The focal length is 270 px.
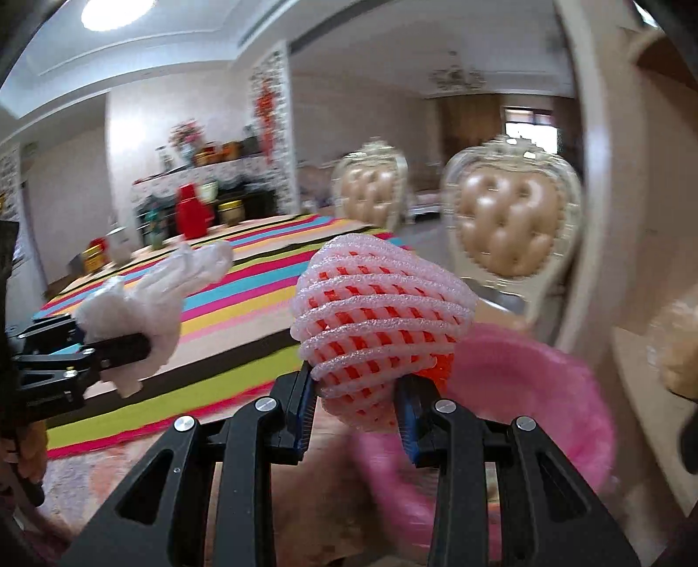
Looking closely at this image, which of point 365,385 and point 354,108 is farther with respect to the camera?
point 354,108

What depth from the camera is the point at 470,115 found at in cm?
420.1

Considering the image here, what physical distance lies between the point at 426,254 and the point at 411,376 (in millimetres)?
3101

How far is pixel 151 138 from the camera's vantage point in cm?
207.2

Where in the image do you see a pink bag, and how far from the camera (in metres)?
(538, 393), 0.228 metres

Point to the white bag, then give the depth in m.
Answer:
(143, 306), 0.137 m

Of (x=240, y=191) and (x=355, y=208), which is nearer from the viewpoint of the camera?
(x=355, y=208)

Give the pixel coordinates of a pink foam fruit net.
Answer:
(380, 327)

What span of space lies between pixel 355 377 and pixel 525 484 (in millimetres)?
70

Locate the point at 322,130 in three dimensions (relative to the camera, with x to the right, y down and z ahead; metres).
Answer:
(-0.397, -2.237, 3.486)

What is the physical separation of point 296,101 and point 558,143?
440.8 centimetres

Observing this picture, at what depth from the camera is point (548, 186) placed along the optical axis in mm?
648

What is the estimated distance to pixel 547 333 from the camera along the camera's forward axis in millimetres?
818

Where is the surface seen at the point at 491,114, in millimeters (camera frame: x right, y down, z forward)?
(2701, -3255, 3889)

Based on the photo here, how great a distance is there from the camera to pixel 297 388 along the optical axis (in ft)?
0.294

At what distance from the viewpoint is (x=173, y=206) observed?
225.7 centimetres

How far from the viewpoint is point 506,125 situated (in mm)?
3808

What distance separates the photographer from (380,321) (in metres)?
0.094

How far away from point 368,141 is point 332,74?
1307 mm

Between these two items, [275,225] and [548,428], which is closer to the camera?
[548,428]
